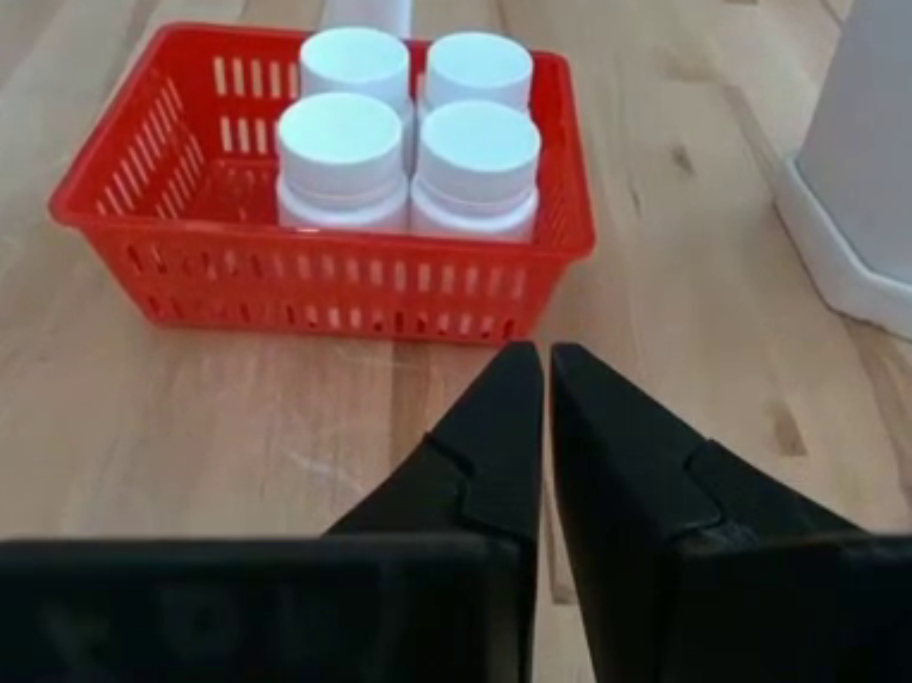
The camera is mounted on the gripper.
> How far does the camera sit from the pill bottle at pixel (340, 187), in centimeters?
22.1
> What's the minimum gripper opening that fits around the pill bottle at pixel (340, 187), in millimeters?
34
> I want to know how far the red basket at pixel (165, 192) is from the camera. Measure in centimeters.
27.5
